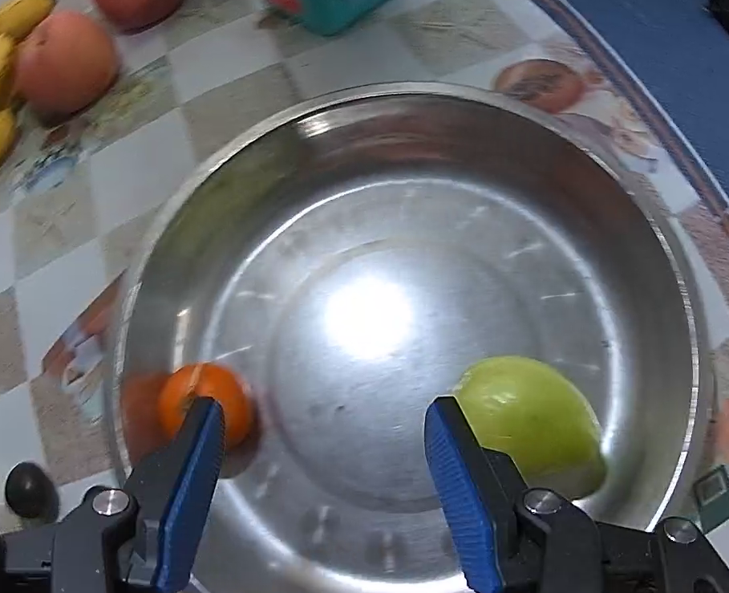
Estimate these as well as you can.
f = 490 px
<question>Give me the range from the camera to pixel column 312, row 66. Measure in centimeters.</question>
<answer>Looks like 25.7 cm.</answer>
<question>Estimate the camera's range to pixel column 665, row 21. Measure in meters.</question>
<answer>Close to 0.237 m.</answer>
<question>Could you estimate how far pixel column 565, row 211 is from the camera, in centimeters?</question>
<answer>The camera is 19.7 cm from pixel column 565, row 211.</answer>
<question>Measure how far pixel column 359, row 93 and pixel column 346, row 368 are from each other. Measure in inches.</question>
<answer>4.7 in</answer>
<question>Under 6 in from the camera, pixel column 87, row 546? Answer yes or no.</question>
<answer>yes</answer>
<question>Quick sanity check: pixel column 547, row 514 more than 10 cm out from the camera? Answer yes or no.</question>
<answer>no</answer>
